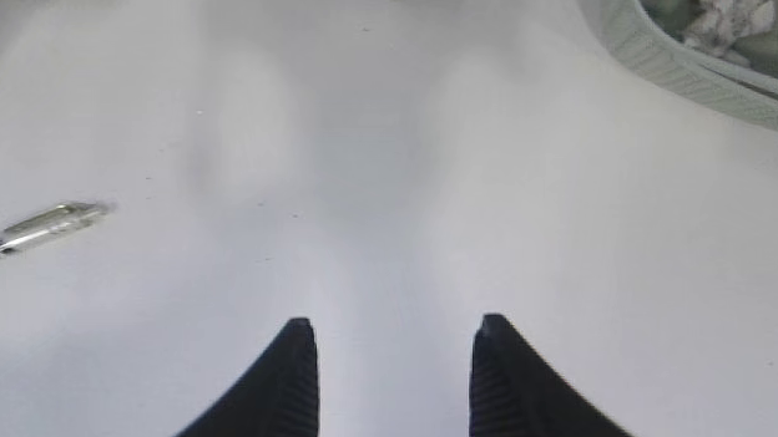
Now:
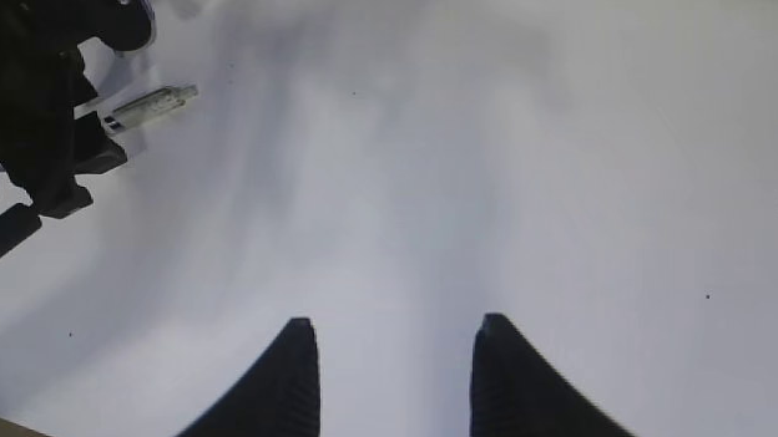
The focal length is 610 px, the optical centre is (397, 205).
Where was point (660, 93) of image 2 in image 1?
[630, 226]
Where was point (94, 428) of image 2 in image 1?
out of view
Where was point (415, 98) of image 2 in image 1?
[362, 223]
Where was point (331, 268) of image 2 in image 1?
hidden
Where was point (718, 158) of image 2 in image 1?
[692, 299]
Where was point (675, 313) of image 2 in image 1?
out of view
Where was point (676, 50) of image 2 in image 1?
[648, 178]
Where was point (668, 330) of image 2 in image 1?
out of view
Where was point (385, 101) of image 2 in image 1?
[328, 225]
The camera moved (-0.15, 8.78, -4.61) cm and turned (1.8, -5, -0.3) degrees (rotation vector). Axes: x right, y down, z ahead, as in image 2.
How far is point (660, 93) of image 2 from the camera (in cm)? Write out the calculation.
In image 1: (630, 226)
Lens distortion: small
With the camera's turn undone = (630, 226) rotated by (-1.8, 5, 0.3) degrees = (694, 248)
Disparity in y = 248 - 93 = 155 px
Pixels from centre = 248 - 205 = 43 px
Depth = (focal length * move down - pixels from centre * move ahead) / disparity = (610 * 8.78 - 43 * (-4.61)) / 155 = (5355.8 - (-198.23)) / 155 = 5554.03 / 155 = 35.8 cm
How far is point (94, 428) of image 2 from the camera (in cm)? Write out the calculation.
In image 1: out of view, so can't triangulate
Depth by eye: about 41.3 cm
